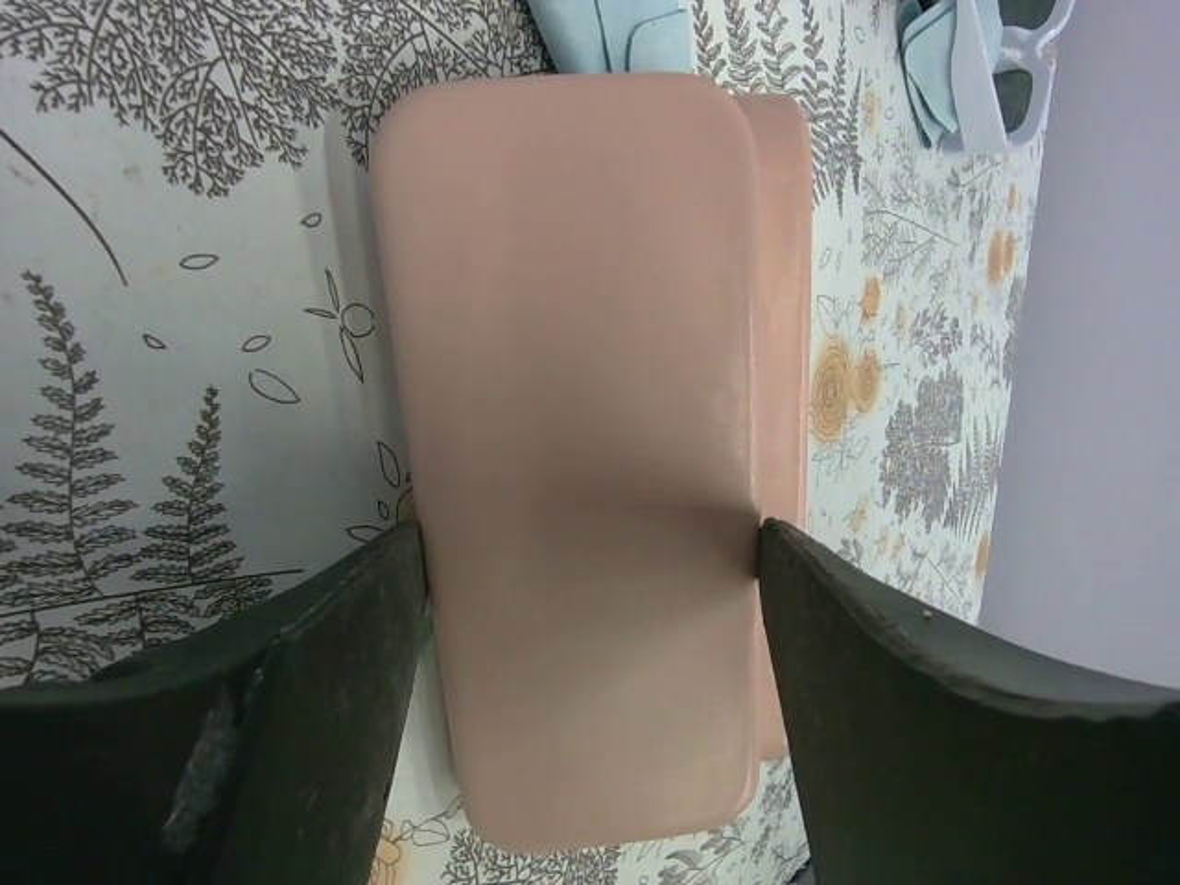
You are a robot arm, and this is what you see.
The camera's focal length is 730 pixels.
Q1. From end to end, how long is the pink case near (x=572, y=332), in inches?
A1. 6.1 inches

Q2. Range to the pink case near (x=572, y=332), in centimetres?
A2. 13.0 centimetres

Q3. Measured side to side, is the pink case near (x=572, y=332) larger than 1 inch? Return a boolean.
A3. True

